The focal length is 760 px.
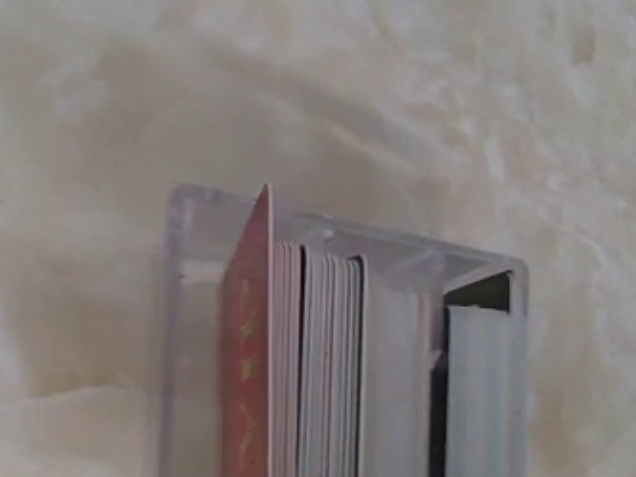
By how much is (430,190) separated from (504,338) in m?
0.049

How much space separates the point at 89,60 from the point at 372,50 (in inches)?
3.37

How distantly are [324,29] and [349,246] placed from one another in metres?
0.062

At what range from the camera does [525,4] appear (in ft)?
0.874

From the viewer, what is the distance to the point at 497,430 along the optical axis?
0.215 metres

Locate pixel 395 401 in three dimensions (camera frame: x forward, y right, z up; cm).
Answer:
(19.9, 2.1, -4.3)

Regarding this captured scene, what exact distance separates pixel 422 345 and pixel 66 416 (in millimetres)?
97

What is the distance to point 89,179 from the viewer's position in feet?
0.580

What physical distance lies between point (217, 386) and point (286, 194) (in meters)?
0.055

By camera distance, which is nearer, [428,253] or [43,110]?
[43,110]

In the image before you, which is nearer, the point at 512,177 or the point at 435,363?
the point at 435,363

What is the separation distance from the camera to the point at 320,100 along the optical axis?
0.216 m

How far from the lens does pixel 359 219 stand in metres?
0.217

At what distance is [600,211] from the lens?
275mm

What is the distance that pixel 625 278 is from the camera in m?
0.278

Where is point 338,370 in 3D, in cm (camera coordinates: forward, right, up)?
(18.6, 0.5, -3.3)

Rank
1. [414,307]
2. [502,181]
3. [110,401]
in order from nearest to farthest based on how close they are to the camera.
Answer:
[110,401]
[414,307]
[502,181]

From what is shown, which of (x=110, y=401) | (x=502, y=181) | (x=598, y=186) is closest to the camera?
(x=110, y=401)

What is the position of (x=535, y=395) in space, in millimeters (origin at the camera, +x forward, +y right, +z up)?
(246, 71, -51)

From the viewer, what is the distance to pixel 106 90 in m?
0.182

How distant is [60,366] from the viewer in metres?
0.167

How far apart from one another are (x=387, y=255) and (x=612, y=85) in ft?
0.423

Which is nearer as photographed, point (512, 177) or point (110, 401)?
point (110, 401)
